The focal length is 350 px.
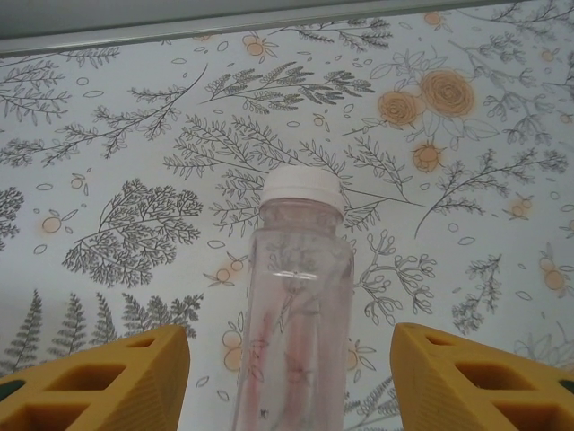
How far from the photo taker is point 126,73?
22.2 cm

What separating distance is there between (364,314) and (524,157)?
6.24 inches

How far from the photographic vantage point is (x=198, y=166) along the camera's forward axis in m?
0.209

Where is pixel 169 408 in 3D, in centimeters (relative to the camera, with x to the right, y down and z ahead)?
(-2.8, 4.5, 8.2)

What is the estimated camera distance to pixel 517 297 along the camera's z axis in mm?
208

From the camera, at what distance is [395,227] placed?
8.36 inches

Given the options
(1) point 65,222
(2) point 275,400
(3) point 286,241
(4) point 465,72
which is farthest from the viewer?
(4) point 465,72

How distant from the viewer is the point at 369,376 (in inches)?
7.30

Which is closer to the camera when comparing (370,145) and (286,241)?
(286,241)

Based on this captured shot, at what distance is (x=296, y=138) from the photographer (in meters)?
0.222

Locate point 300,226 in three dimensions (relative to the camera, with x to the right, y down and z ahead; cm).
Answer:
(0.5, 0.5, 14.5)

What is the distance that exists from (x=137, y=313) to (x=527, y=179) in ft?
0.838

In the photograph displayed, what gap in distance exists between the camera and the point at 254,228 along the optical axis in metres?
0.202

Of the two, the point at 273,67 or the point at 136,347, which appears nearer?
the point at 136,347

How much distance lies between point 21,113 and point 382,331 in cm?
24.3

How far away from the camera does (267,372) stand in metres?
0.122

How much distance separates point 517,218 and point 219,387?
0.206 m

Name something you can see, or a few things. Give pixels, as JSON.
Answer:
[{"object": "clear pinkish bottle", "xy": [296, 305]}]
